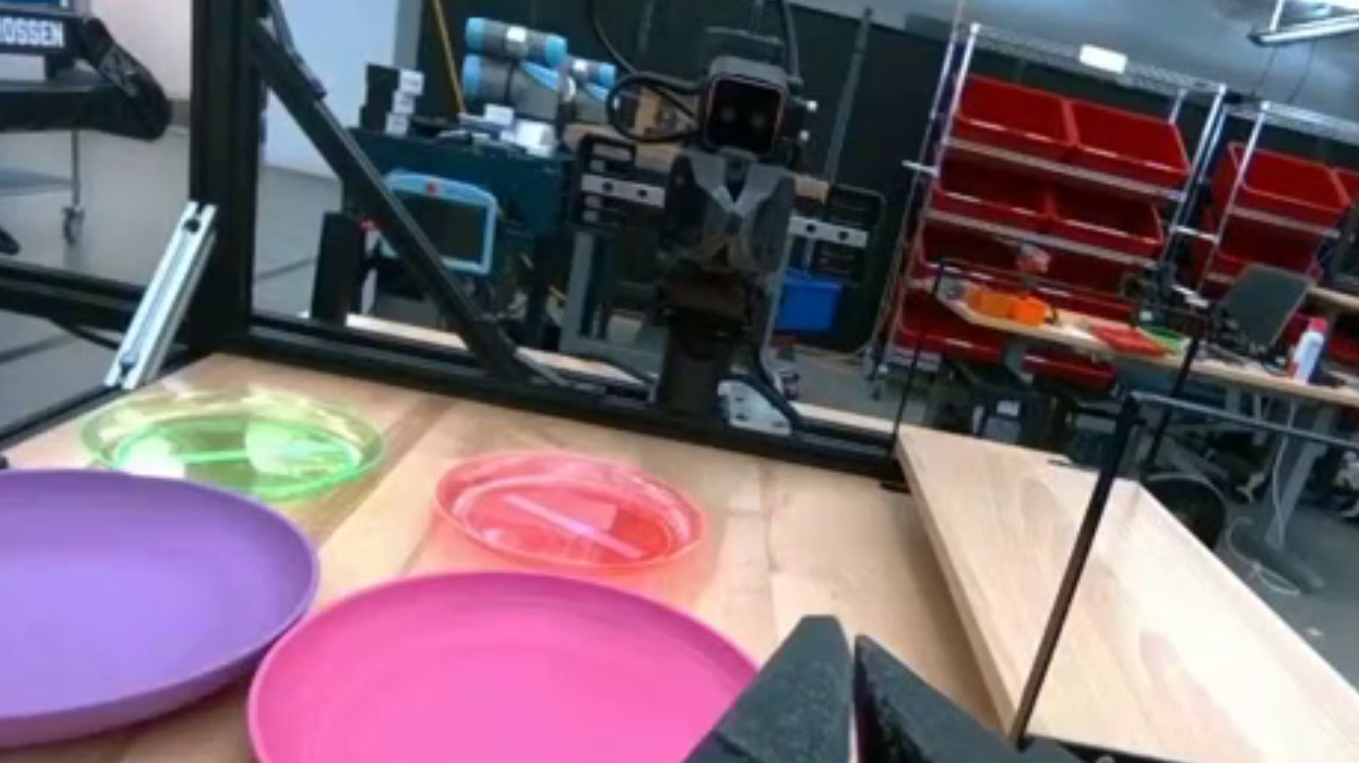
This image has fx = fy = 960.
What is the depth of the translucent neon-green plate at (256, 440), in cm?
56.3
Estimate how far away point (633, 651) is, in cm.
42.7
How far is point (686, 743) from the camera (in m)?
0.379
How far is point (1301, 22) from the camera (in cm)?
454.5
